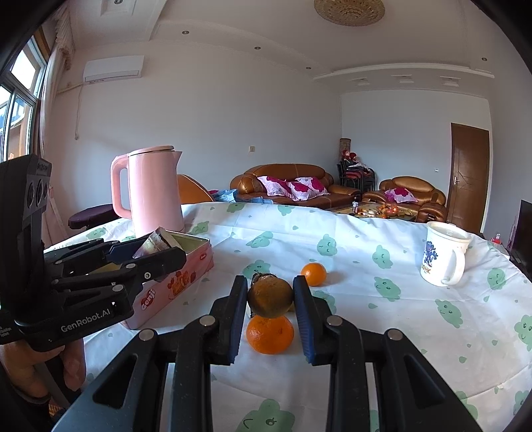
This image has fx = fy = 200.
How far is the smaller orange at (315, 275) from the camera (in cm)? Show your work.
Actual size ≈ 3.9 cm
Endpoints: (307, 263), (322, 284)
Size in the image = √((322 - 307)² + (284 - 263)²) = 26 px
Distance = focal length · actual size / size in the image = 200 · 3.9 / 26 = 30.0 cm
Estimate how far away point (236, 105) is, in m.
2.62
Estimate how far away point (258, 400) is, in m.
0.13
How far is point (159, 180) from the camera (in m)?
0.41
